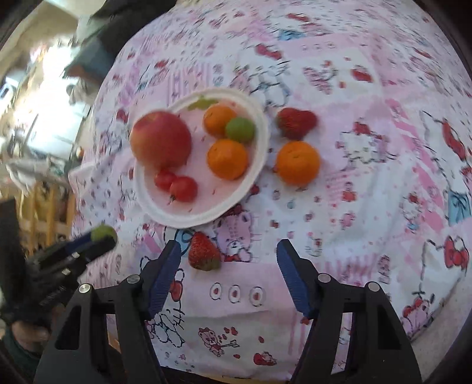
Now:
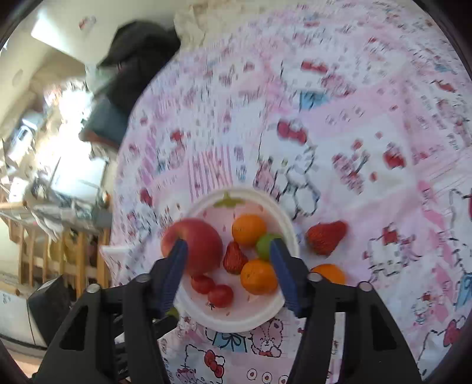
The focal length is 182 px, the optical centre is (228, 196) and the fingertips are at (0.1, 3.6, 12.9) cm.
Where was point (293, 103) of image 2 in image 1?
[273, 35]
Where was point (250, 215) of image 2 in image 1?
[222, 107]
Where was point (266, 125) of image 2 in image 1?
[245, 47]
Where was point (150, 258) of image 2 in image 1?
[118, 167]
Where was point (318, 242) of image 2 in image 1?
[287, 121]
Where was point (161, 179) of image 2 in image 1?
[140, 95]
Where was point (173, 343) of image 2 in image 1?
[128, 258]
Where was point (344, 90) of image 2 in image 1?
[321, 32]
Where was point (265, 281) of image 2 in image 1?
[233, 156]
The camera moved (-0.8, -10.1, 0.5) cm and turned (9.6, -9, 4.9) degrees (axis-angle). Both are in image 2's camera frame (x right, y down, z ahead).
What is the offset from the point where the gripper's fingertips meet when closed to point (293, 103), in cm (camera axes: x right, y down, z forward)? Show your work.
Match in image 1: (273, 35)
Lens distortion: too large to triangulate
Depth ≈ 23.4 cm
Right of the camera ≈ 9.7 cm
Down from the camera ≈ -13.9 cm
From the fingertips = (right, down, depth) - fingertips = (9.7, -13.9, 23.4) - (0.1, 3.6, 12.9) = (9.6, -17.5, 10.5) cm
Is that point where the fingertips would close? no
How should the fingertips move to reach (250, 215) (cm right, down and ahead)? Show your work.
Match in image 1: (222, 107)
Lens distortion: too large to triangulate
Depth ≈ 21.9 cm
Right of the camera = (x - centre x) × depth / focal length = (250 - 228) × 21.9 / 182 = 2.6 cm
Down from the camera = (y - centre y) × depth / focal length = (215 - 196) × 21.9 / 182 = 2.3 cm
From the fingertips = (right, down, depth) - fingertips = (2.6, 2.3, 21.9) - (0.1, 3.6, 12.9) = (2.5, -1.3, 9.0) cm
Is that point where the fingertips would close? no
